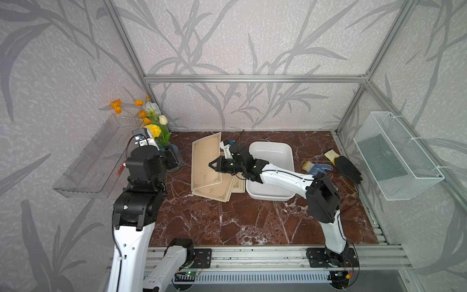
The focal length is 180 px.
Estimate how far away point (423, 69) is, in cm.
68.3
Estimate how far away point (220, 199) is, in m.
0.920
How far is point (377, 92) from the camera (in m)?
0.894
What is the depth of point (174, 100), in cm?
108.3
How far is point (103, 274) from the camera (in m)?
0.721
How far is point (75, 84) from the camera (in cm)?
60.2
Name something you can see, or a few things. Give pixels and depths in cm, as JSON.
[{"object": "right circuit board with wires", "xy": [339, 280], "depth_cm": 72.6}, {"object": "aluminium cage frame", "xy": [365, 80], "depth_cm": 95.7}, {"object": "black yellow work glove", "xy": [350, 173], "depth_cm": 100.6}]
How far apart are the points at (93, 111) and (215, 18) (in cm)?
61.6
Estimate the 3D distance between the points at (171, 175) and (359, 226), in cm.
99.4
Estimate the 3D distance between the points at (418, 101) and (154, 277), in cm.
109.6
